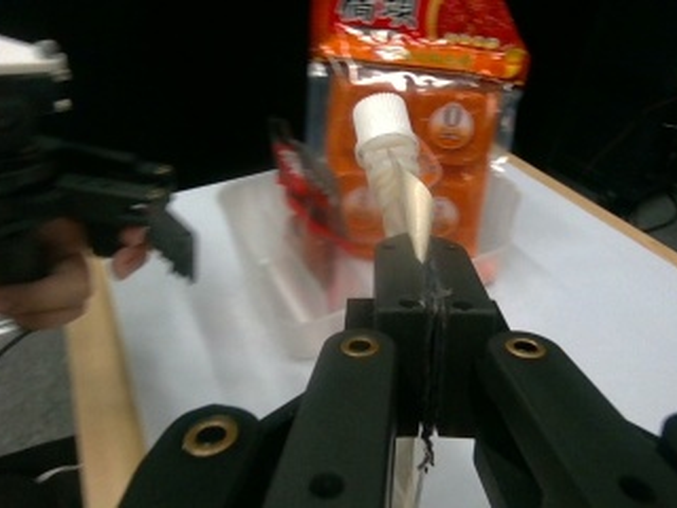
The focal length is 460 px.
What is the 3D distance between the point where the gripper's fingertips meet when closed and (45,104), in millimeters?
201

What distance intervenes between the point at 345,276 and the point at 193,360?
137 mm

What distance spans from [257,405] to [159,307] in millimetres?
136

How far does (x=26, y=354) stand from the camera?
1.206 metres

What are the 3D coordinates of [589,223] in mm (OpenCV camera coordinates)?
(284, -35, 501)

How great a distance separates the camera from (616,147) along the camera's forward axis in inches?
55.81

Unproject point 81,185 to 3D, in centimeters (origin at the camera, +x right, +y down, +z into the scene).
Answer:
(-12.2, -3.3, 22.7)

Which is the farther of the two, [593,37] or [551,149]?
[551,149]

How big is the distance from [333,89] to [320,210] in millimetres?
135

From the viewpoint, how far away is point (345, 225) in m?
0.308

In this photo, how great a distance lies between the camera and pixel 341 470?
0.162ft

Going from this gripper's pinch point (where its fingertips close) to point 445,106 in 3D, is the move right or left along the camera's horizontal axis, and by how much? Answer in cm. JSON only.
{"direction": "right", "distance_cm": 7.4}

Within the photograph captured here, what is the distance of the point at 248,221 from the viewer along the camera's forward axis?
42.0 centimetres

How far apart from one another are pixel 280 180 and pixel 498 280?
22.4 cm

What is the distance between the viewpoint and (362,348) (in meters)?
0.072

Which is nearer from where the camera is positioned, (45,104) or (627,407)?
(45,104)

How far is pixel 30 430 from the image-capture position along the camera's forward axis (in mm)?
1053

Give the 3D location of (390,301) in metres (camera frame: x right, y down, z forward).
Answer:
(0.009, 0.008, 0.080)

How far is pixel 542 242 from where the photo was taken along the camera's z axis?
0.475 metres

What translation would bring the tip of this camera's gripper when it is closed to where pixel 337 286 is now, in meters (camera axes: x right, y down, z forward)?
(-0.017, 0.018, 0.233)

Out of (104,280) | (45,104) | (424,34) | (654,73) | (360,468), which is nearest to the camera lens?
(360,468)

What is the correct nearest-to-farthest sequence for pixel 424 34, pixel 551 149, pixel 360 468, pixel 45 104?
pixel 360 468 → pixel 45 104 → pixel 424 34 → pixel 551 149

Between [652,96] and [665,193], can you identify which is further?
[665,193]

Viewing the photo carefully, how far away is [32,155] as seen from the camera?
0.226 meters

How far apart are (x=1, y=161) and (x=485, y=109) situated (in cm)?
33.4

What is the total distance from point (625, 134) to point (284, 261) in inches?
55.23

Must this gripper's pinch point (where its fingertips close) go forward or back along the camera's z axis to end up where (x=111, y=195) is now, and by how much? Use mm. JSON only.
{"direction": "forward", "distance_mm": 114}
